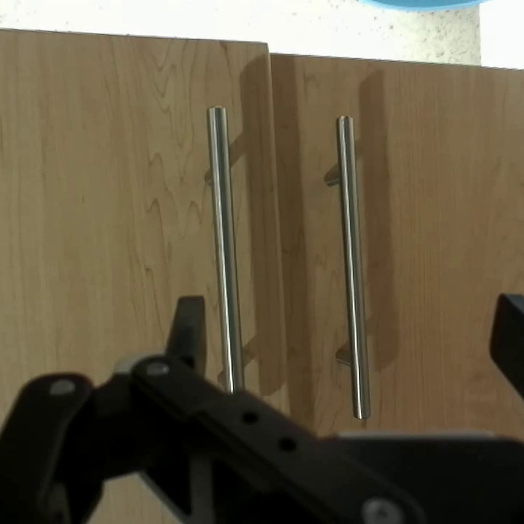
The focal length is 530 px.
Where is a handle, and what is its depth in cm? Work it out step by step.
Location: (351, 355)
Edge pixels: (337, 119), (357, 417)
Size in pixels = √((357 − 337)² + (417 − 119)²) = 299 px
Real size ≈ 20.3 cm
Depth = focal length × real size / size in pixels = 530 × 20.3 / 299 = 36.0 cm
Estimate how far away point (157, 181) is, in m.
0.35
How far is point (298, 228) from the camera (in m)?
0.38
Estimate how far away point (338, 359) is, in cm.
38.9
